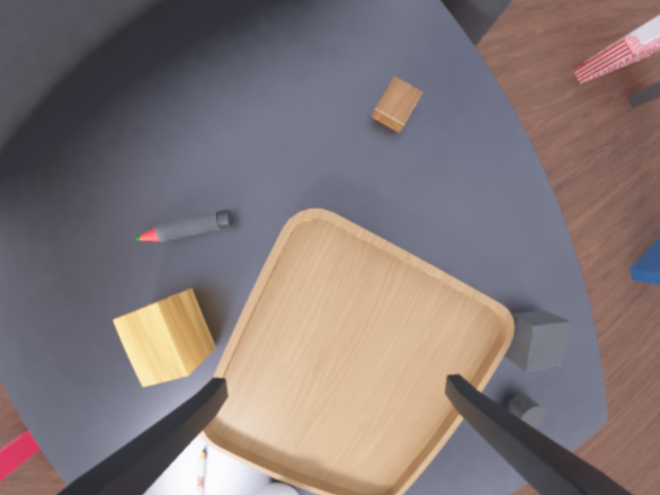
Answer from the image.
When the pencil at (199, 484) and the block at (166, 338) are compared by distance to the camera, the closer is the block.
The tray at (350, 362) sits 280 mm from the camera.
The 3D distance between the pencil at (199, 484) and the marker at (189, 226) comes to 300 mm.
